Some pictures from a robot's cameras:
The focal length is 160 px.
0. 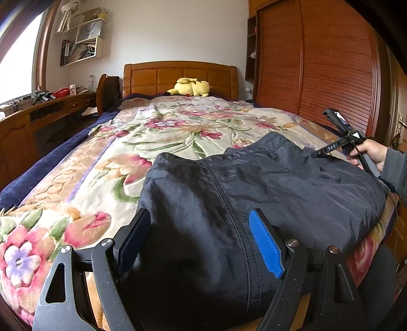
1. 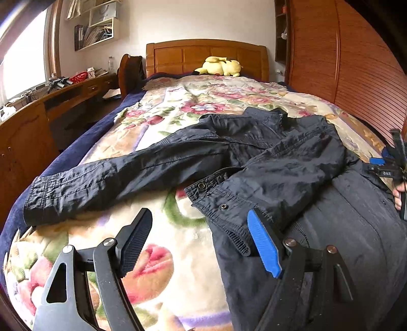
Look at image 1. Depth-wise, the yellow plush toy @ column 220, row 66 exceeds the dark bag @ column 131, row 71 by 1.1 ft.
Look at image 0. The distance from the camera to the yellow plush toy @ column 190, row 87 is 4.7 ft.
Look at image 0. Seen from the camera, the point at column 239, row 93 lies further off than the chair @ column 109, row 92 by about 2.8 ft.
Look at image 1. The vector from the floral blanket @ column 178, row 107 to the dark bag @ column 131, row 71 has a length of 2.3 ft.
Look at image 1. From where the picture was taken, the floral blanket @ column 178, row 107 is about 2.0 ft away.
